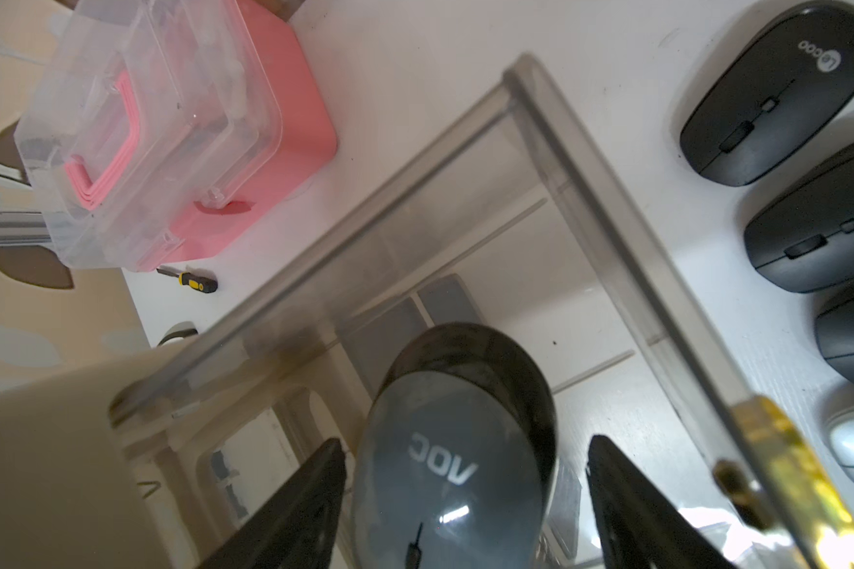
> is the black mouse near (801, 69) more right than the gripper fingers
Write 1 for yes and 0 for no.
1
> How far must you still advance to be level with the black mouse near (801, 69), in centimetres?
13.5 centimetres
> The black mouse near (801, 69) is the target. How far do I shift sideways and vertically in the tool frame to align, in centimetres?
right by 17.6 centimetres, then up by 10.1 centimetres
